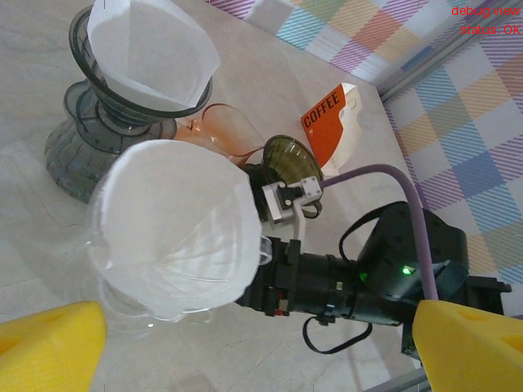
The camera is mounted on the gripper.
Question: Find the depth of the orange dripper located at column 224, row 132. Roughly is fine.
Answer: 19 inches

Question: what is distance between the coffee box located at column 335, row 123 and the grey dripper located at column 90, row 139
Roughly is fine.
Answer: 16 inches

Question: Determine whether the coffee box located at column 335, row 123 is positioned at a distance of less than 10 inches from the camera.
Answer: No

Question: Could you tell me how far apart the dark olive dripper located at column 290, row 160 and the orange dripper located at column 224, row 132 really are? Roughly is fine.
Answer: 4 inches

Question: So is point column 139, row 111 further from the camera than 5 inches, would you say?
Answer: Yes

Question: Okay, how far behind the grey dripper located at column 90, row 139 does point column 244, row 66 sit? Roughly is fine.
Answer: 13 inches

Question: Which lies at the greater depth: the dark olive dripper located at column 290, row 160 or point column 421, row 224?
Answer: The dark olive dripper located at column 290, row 160

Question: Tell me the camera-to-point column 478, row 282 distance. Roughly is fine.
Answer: 11 inches

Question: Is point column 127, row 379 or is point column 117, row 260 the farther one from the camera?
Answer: Point column 127, row 379

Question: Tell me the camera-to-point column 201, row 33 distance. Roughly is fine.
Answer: 10 inches

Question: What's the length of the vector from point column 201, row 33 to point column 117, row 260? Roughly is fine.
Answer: 8 inches

